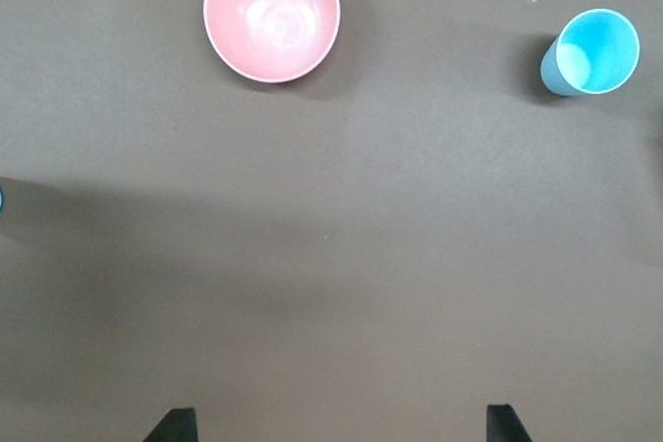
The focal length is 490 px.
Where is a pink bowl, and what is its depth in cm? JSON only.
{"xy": [273, 12], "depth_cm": 52.1}
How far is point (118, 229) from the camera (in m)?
0.564
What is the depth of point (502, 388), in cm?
57.9
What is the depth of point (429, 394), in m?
0.582
